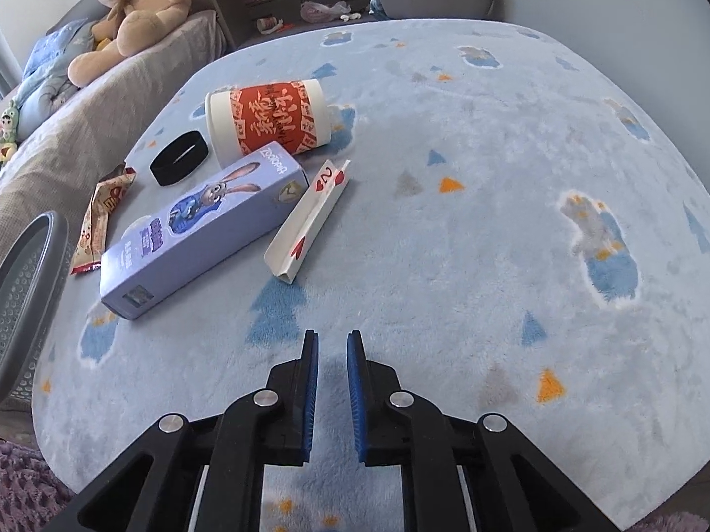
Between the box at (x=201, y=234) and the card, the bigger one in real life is the box.
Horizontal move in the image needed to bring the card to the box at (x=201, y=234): left.
